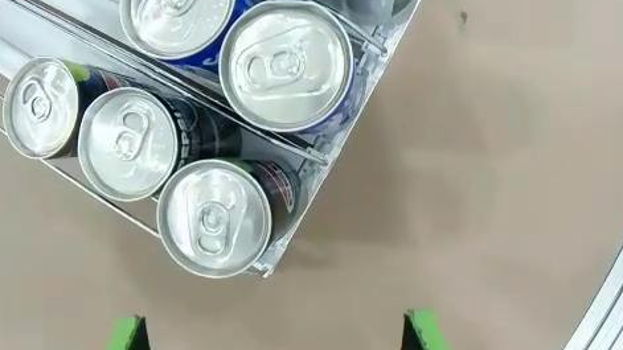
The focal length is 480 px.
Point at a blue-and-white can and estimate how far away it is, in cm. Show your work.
Position in the image: (289, 78)
Edges: (220, 66), (353, 66)
Size in pixels = 353 − 220 = 133 px
Physical size ≈ 5.1 cm
Distance = focal length × physical size ÷ size in pixels = 480 × 5.1 ÷ 133 = 18.4 cm
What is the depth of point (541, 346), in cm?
29.8
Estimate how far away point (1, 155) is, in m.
0.370
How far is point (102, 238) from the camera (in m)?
0.356
